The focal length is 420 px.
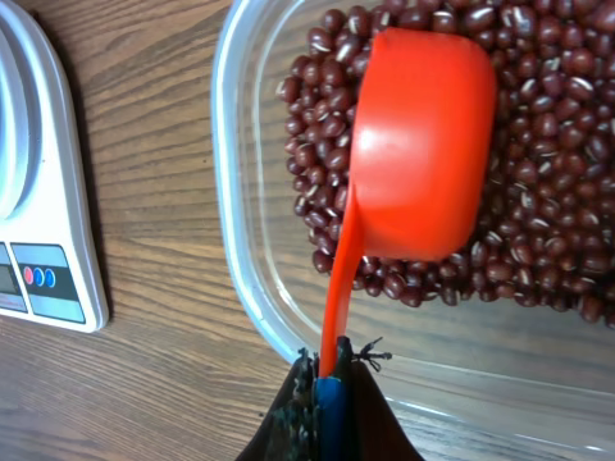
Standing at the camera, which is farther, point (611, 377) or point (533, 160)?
point (611, 377)

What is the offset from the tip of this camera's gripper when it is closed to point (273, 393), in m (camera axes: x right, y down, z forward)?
(-0.025, 0.052, 0.129)

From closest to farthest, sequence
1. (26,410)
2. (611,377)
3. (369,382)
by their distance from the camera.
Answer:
(369,382) → (611,377) → (26,410)

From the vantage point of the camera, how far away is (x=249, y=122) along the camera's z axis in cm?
11.8

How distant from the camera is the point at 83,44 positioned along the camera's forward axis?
0.867 feet

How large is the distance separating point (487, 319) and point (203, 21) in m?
0.192

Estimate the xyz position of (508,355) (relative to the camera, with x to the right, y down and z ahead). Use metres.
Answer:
(0.077, 0.048, 0.153)

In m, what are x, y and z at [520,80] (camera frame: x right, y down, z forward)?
(0.058, -0.041, 0.108)

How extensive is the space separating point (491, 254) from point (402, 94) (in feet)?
0.196

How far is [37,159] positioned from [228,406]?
0.187 m

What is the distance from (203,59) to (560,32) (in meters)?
0.168

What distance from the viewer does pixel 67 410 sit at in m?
0.348

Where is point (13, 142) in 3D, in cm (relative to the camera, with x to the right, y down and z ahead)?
(-16.8, -5.0, 25.2)

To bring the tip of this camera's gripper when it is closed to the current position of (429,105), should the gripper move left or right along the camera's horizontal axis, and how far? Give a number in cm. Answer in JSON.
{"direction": "right", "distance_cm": 2.1}

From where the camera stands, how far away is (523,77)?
0.350ft

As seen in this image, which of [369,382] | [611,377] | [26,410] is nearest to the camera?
[369,382]

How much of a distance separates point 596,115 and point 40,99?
0.923 feet

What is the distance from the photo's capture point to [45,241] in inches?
11.07

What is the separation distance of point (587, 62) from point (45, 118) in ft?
0.905

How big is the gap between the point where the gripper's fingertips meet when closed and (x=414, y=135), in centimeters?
5.9

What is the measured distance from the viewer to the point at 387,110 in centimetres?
9.8

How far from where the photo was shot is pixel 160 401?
27.8 cm

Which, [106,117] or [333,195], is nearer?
[333,195]

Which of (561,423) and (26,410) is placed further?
(26,410)

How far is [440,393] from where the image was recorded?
171mm

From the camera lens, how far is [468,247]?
0.419 ft

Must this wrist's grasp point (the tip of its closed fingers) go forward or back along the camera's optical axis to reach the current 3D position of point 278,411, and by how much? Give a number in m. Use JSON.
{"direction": "back", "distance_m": 0.027}
